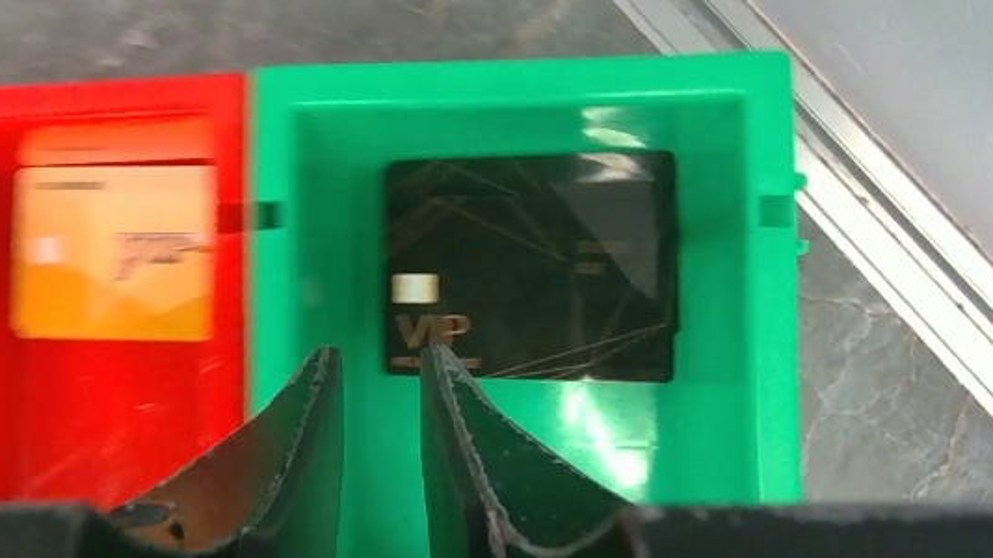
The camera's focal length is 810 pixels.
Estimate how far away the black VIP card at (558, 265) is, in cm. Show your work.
Real size ≈ 8.4 cm
Opposite edges: (387, 265), (675, 265)
Apparent size = 675 − 387 = 288 px
Distance = focal length × real size / apparent size = 810 × 8.4 / 288 = 23.6 cm
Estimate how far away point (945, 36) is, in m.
0.203
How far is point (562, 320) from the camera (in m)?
0.236
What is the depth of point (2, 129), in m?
0.209
